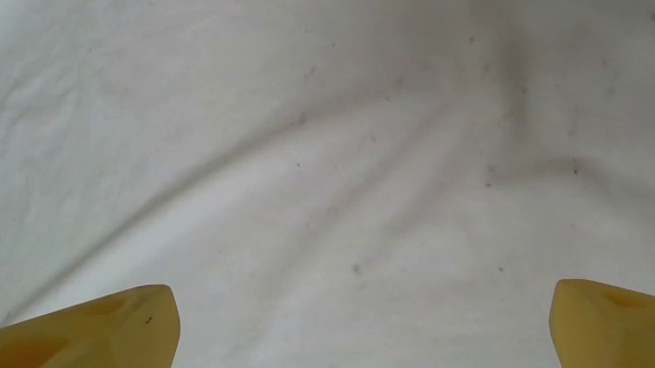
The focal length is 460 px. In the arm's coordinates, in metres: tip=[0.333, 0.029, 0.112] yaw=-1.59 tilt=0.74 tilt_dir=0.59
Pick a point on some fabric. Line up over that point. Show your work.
Fabric: at (357, 97)
Spot straight below the gripper: (478, 252)
Gap right in the image ≈ -0.050 m
Gap up in the image ≈ 0.067 m
Image right, in the arm's axes = (cos(yaw), sin(yaw)) = (cos(-1.59), sin(-1.59)) = (-0.019, -1.000)
Image up, in the arm's axes = (-sin(yaw), cos(yaw)) = (1.000, -0.019)
Move = gap right × image right + gap up × image up = -0.050 × (-0.019, -1.000) + 0.067 × (1.000, -0.019) = (0.068, 0.049) m
Target = tip + move = (0.333, 0.029) + (0.068, 0.049) = (0.401, 0.078) m
Length of the move = √(0.068² + 0.049²) = 0.084 m
Lined up before the move (within 0.02 m)? 0.084 ≥ 0.02, so no
